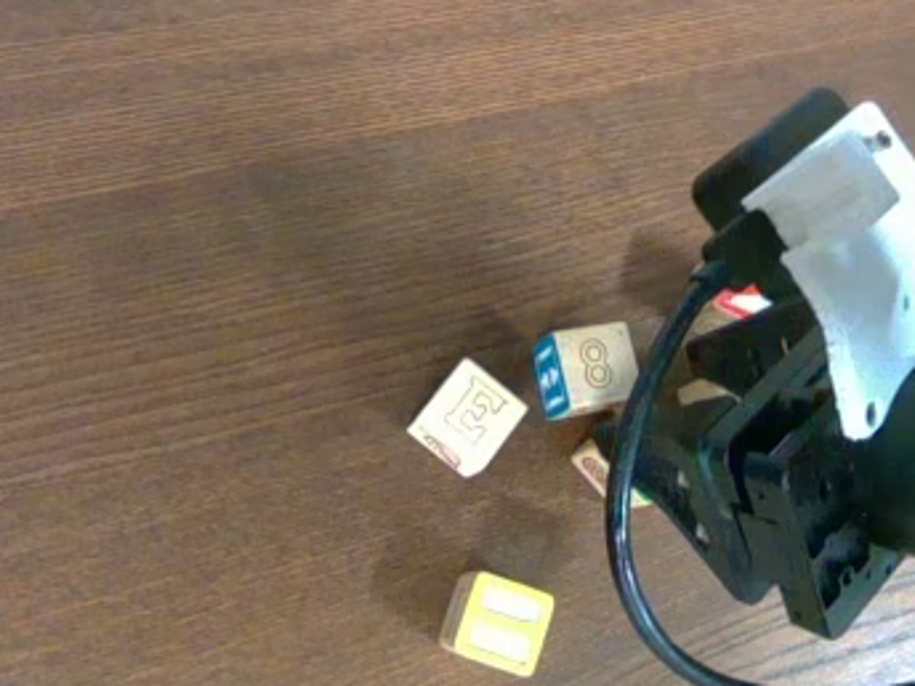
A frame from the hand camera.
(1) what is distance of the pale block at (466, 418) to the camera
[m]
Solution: 0.316 m.
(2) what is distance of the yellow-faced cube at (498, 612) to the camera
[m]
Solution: 0.307 m.
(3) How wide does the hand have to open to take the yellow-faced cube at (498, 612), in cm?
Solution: 3.5 cm.
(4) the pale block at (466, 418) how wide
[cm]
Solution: 3.0 cm.
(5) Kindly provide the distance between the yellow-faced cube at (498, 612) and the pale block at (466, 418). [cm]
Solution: 7.1 cm.
